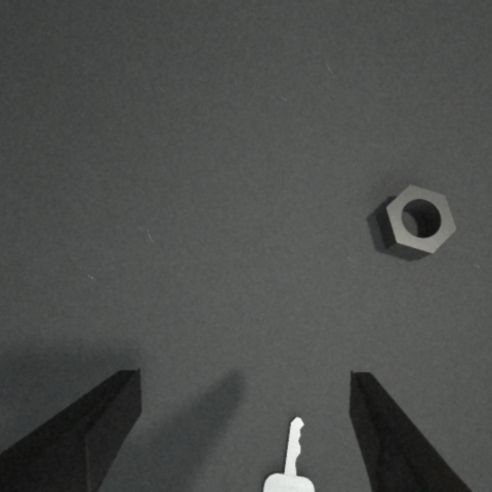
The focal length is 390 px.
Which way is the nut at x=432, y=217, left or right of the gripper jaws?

right

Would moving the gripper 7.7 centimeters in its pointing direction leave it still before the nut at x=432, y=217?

Yes.

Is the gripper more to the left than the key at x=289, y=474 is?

Yes.

